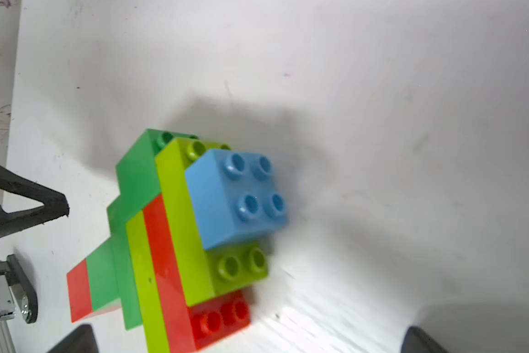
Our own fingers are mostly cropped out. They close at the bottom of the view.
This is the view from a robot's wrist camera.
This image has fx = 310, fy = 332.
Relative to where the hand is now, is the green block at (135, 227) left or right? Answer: left
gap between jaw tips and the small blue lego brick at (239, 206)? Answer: 4.1 centimeters
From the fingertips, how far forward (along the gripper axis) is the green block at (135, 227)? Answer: 5.8 centimeters
